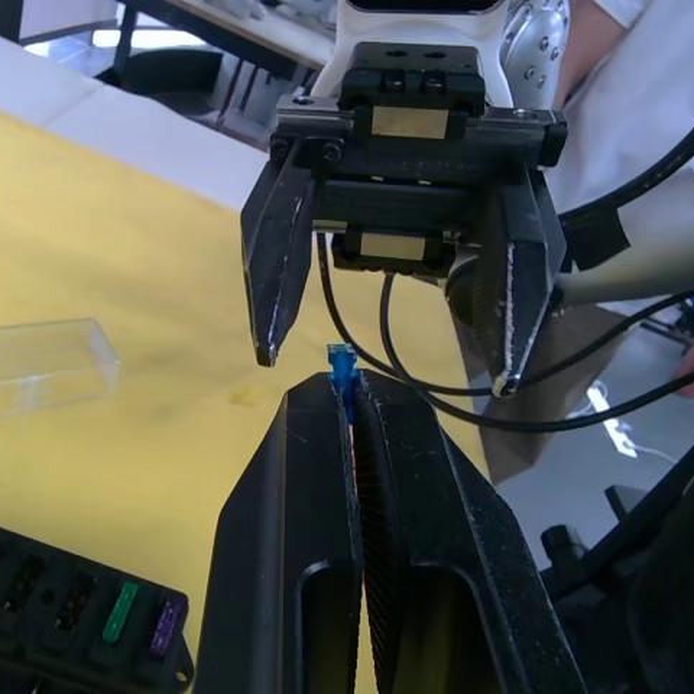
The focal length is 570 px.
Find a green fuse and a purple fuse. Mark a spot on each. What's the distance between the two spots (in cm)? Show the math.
Green fuse: at (129, 592), depth ≈ 19.2 cm
Purple fuse: at (169, 613), depth ≈ 19.2 cm
Difference in the image plane ≈ 1.6 cm
Depth difference = 19.2 - 19.2 = 0.0 cm
Total distance = sqrt(difference in the image plane^2 + depth difference^2) = sqrt(1.6^2 + 0.0^2) = 1.6 cm
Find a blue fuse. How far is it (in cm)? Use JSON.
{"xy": [340, 354], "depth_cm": 9.7}
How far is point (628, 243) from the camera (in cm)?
27.8
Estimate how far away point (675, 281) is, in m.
0.28
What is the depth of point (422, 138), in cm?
14.5
